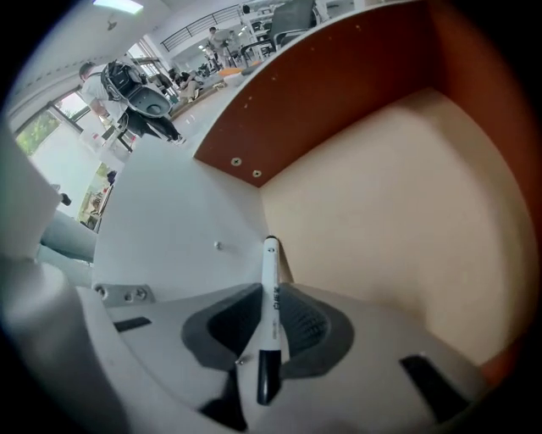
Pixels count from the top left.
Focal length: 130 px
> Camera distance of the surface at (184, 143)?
Approx. 140.1 cm
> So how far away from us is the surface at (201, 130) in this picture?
Approx. 137.6 cm
